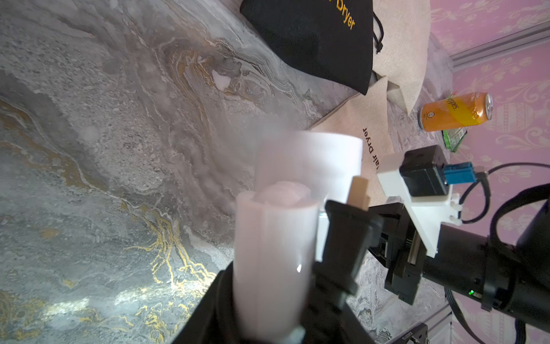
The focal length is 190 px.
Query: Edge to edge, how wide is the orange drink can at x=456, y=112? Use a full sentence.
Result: Side to side, the width of the orange drink can at x=456, y=112 is about 2.7 in.
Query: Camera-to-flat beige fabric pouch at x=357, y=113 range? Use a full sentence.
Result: The camera sees the flat beige fabric pouch at x=357, y=113 at a depth of 13.6 in.
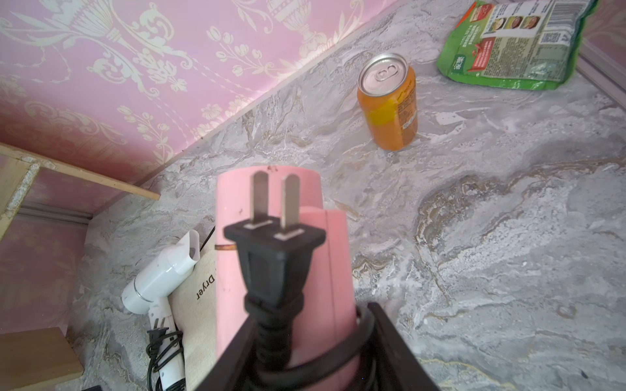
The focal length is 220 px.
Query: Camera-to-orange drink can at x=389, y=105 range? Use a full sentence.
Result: The camera sees the orange drink can at x=389, y=105 at a depth of 9.4 in.
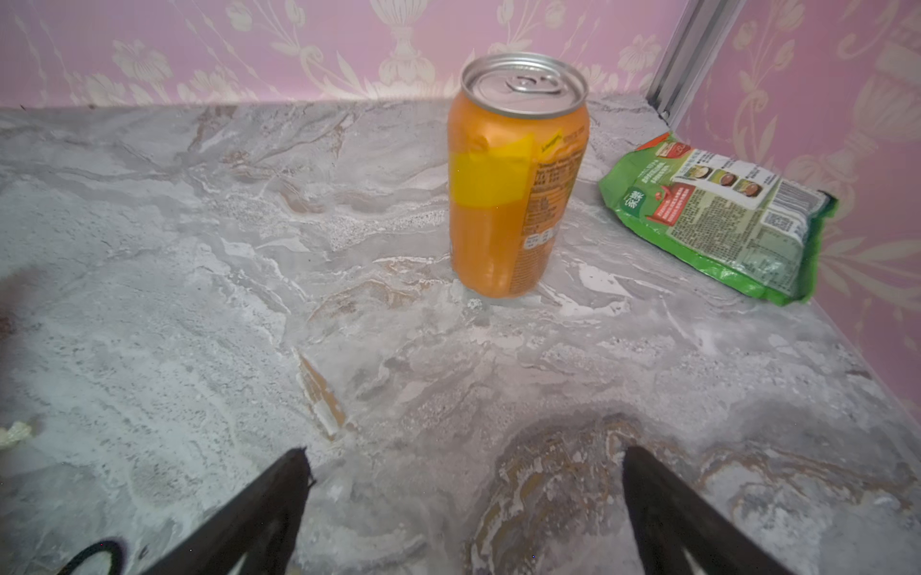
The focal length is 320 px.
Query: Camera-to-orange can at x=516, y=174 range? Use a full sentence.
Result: The camera sees the orange can at x=516, y=174 at a depth of 5.3 in.
